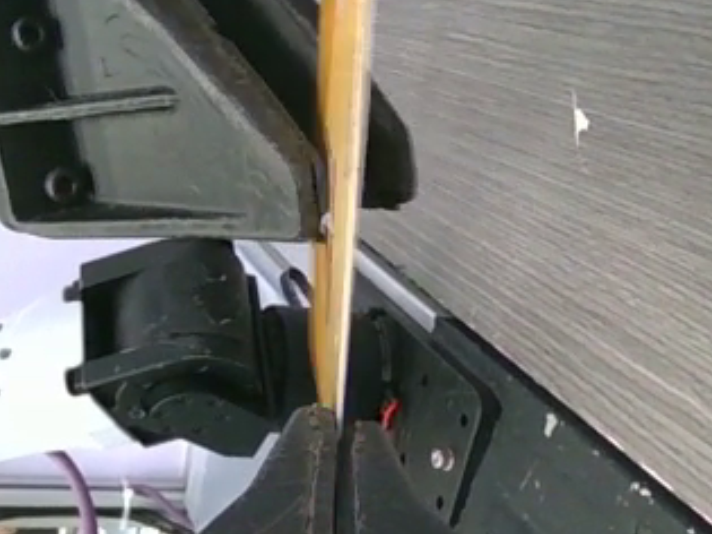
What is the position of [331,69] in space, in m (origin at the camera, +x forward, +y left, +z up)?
(0.150, 0.004, 0.029)

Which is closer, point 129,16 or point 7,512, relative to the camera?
point 129,16

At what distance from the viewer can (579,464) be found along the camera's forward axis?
0.353 m

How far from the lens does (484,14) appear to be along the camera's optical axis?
0.454 m

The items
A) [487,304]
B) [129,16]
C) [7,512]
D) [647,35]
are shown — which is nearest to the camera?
[129,16]

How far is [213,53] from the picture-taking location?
15.9cm

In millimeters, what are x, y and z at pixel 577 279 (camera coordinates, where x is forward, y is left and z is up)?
(367, -83, -5)

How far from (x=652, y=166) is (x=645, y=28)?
5.1 cm

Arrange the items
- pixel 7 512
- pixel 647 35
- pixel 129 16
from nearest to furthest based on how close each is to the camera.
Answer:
pixel 129 16 < pixel 647 35 < pixel 7 512

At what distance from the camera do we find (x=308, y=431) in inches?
5.45

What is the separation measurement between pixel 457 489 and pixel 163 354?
13.6 centimetres

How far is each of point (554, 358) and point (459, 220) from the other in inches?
3.93

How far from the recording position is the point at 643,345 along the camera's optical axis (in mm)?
331

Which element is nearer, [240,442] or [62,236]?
[62,236]

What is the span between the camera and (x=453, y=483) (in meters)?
0.412

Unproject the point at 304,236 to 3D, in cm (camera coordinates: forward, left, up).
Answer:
(15.3, 0.8, 0.5)

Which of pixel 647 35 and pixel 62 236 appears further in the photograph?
pixel 647 35

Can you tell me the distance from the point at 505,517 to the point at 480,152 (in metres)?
0.161

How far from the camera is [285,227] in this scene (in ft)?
0.507

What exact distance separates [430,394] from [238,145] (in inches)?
11.65

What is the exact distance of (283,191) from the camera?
153 millimetres

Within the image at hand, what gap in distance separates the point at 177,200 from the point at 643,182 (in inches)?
8.33

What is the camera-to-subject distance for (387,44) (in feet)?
1.799
